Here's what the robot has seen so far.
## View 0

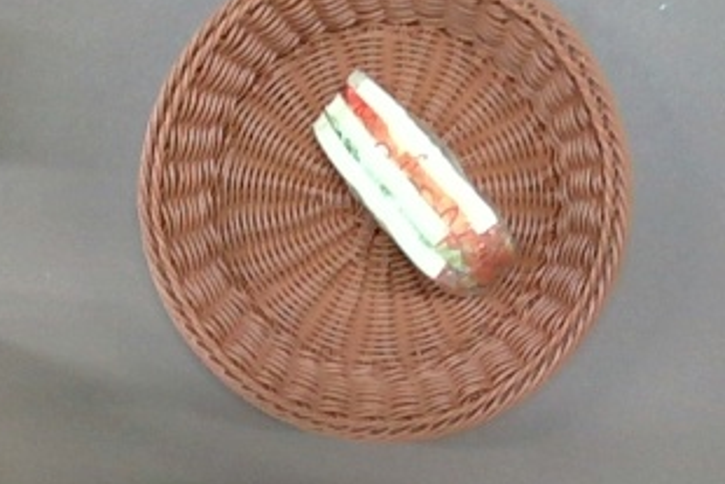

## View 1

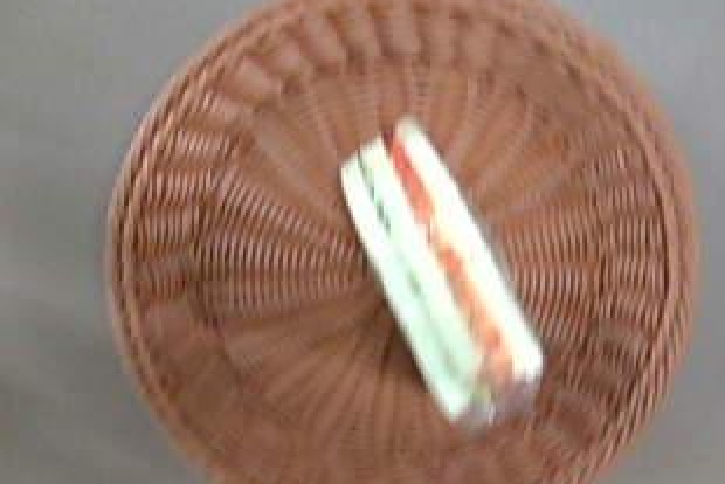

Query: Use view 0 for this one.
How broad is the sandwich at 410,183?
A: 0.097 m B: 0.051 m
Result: B
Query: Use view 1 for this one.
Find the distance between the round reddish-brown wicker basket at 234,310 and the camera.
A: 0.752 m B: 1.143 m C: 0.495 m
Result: C
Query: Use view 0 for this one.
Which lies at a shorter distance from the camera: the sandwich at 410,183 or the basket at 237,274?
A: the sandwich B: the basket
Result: A
